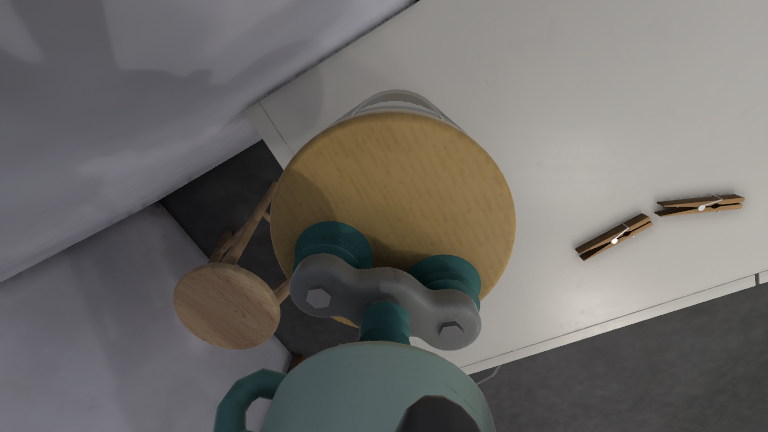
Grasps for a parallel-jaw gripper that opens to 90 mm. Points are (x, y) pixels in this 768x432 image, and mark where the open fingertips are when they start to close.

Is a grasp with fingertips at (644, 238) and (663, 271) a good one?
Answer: No

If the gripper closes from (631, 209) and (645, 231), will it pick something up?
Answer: Yes

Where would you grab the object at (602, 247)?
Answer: [[603, 224], [616, 247]]

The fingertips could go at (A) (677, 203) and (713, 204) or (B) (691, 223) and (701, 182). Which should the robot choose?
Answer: B

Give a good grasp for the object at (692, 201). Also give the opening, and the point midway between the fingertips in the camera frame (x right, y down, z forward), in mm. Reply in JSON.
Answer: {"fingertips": [[690, 219], [700, 187]], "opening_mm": 35, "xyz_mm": [308, -12, 308]}

